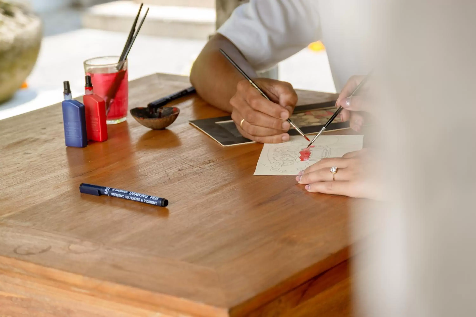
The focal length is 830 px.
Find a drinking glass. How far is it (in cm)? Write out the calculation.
Position in the image: (110, 85)
Edges: (101, 57), (121, 121)
Apparent size = sqrt((121 - 101)^2 + (121 - 57)^2) = 67 px
Actual size: about 12.4 cm
Depth = focal length * actual size / apparent size = 830 * 12.4 / 67 = 153.6 cm
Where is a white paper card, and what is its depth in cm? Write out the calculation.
Position in the image: (292, 155)
Edges: (256, 165), (362, 140)
Apparent size = sqrt((362 - 256)^2 + (165 - 140)^2) = 109 px
Actual size: about 18.0 cm
Depth = focal length * actual size / apparent size = 830 * 18.0 / 109 = 137.1 cm
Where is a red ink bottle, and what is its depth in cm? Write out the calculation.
Position in the image: (94, 113)
Edges: (87, 75), (99, 141)
Apparent size = sqrt((99 - 87)^2 + (141 - 75)^2) = 67 px
Actual size: about 11.6 cm
Depth = focal length * actual size / apparent size = 830 * 11.6 / 67 = 143.7 cm
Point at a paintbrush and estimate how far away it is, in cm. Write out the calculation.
Position in the image: (123, 59)
Edges: (105, 113), (142, 4)
Apparent size = sqrt((142 - 105)^2 + (113 - 4)^2) = 115 px
Actual size: about 21.1 cm
Depth = focal length * actual size / apparent size = 830 * 21.1 / 115 = 152.3 cm
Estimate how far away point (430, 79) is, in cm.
73.0
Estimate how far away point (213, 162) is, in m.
1.325
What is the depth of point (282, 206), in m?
1.171
